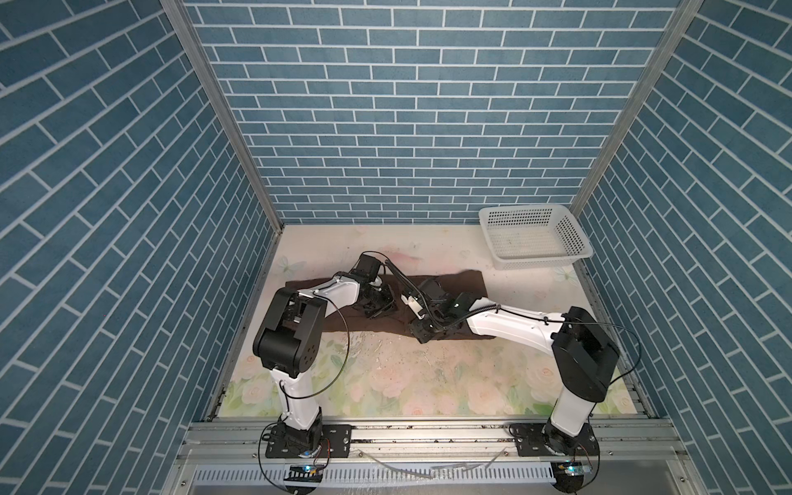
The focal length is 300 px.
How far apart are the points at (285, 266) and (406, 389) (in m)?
0.613
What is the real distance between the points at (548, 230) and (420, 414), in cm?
84.1
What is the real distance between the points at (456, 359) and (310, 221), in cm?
80.3
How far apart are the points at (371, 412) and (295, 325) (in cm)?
35.2
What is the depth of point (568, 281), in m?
1.074
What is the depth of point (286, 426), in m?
0.640
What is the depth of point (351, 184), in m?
1.115
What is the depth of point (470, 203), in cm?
119.1
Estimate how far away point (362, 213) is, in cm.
123.2
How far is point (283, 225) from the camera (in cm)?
125.5
